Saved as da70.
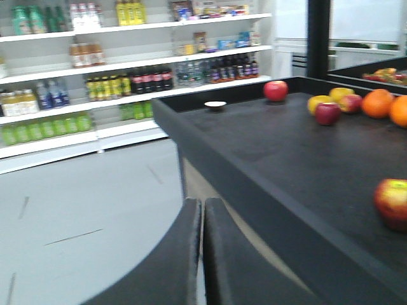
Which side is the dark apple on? Right.
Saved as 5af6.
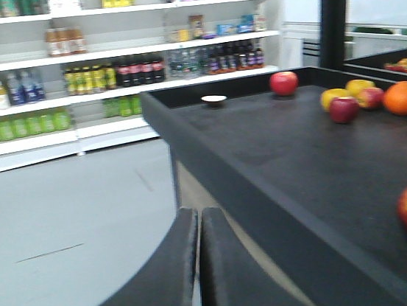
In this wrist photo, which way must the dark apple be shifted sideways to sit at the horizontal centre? Left.
